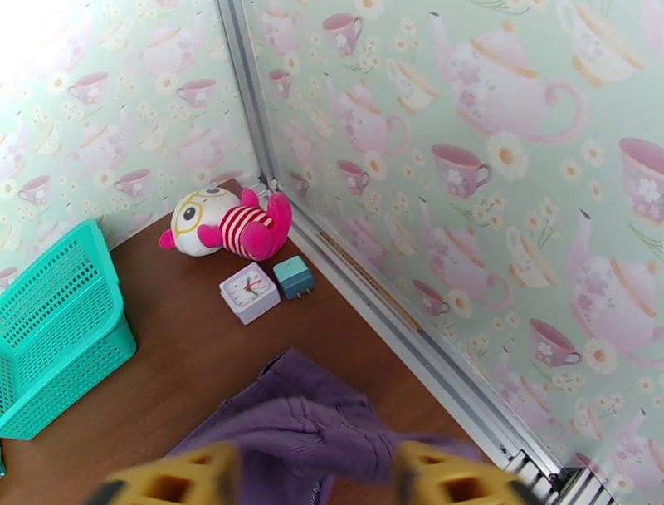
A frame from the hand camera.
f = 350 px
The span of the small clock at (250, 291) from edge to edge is 2.5 in.
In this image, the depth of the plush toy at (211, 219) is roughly 18.2 in.
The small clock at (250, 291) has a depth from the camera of 17.4 in.
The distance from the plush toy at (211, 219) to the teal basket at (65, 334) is 12.9 in.
